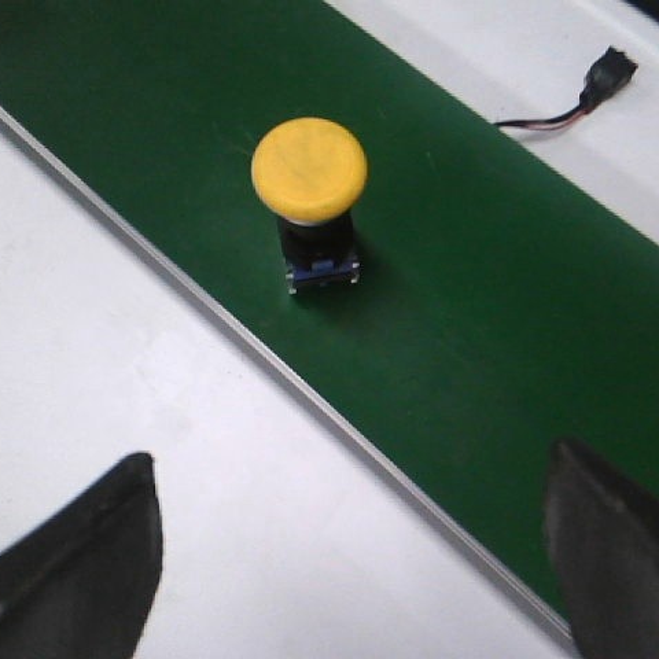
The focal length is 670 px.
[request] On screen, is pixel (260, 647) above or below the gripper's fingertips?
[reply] below
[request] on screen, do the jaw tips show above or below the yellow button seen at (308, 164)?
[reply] below
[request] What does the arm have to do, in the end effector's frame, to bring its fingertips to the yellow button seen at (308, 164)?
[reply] left: 1.7 centimeters, up: 4.0 centimeters and forward: 11.8 centimeters
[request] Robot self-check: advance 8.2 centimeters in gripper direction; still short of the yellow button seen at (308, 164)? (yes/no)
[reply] yes
